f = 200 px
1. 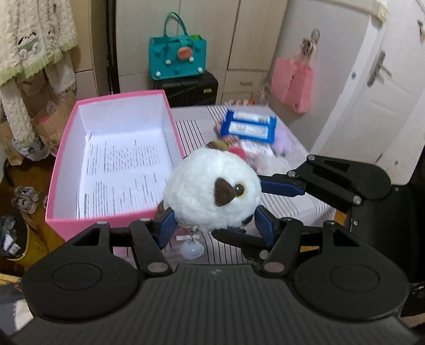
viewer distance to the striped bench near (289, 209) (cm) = 37.5
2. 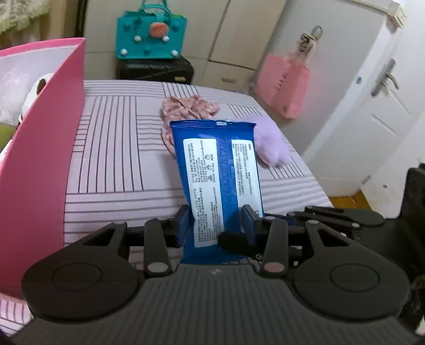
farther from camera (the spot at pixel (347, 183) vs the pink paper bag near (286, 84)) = spot at pixel (347, 183)
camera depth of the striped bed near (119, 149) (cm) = 22.5
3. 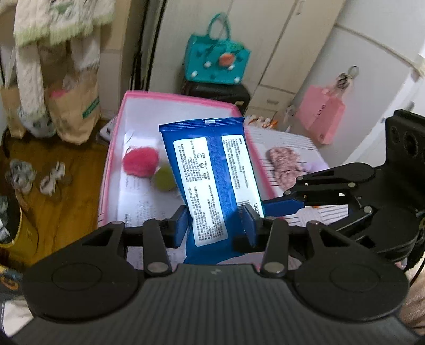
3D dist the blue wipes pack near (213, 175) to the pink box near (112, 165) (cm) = 12.7
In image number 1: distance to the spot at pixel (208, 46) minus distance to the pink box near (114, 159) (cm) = 66.6
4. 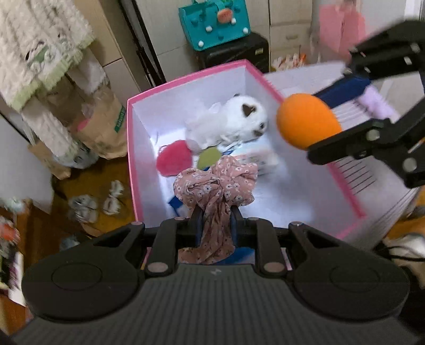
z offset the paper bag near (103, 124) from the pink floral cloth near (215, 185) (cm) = 71.3
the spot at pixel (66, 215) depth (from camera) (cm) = 103.4
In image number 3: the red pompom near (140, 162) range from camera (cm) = 30.5
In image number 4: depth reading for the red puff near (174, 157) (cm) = 29.8
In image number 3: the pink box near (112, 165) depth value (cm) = 21.1
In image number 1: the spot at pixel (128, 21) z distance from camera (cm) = 76.3
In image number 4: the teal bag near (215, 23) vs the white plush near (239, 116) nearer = white plush
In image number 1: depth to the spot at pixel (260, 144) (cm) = 46.4
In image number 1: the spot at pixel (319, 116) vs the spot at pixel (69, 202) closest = spot at pixel (69, 202)
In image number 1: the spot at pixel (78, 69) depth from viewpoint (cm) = 92.5
